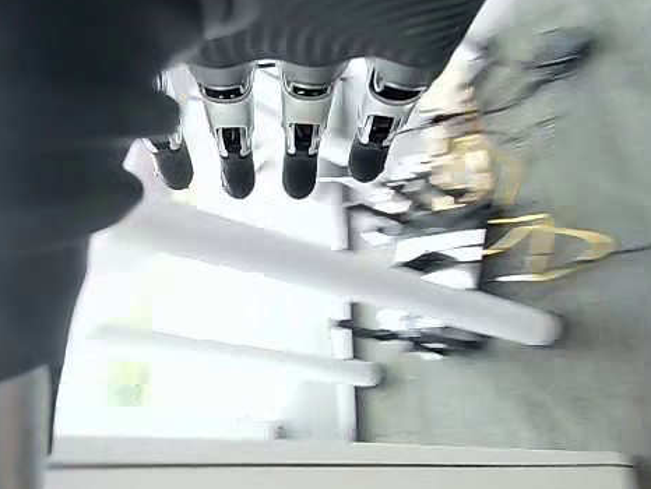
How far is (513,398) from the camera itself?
2.735ft

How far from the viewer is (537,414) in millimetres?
794

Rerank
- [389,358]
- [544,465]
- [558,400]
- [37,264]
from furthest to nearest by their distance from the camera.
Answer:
[389,358], [558,400], [544,465], [37,264]

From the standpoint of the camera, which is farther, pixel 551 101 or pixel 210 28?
pixel 551 101

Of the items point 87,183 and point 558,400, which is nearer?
point 87,183

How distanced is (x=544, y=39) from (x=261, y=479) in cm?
102.0

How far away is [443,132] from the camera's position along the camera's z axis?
1.125 metres

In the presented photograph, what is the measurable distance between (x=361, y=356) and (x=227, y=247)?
0.810 m

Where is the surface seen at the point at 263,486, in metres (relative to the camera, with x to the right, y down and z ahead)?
(-0.043, 0.167, 0.298)

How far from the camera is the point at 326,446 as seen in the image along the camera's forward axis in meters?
0.345

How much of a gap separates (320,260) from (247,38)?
1.300 ft

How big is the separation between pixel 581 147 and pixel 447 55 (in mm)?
887

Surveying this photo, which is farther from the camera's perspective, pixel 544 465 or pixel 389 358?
pixel 389 358

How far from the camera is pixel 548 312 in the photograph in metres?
0.826

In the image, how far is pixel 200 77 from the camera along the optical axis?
0.360 ft

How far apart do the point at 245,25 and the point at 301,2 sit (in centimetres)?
1.0

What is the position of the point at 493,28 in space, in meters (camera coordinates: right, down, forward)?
(0.384, -0.500, 1.096)

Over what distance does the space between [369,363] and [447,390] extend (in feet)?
0.670

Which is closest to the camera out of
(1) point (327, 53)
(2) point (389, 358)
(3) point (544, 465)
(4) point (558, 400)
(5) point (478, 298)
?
(1) point (327, 53)

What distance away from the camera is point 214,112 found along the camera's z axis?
0.475ft

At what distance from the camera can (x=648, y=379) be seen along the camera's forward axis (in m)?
0.691

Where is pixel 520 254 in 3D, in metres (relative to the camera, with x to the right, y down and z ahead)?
(0.362, 0.021, 0.891)

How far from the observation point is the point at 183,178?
167 millimetres
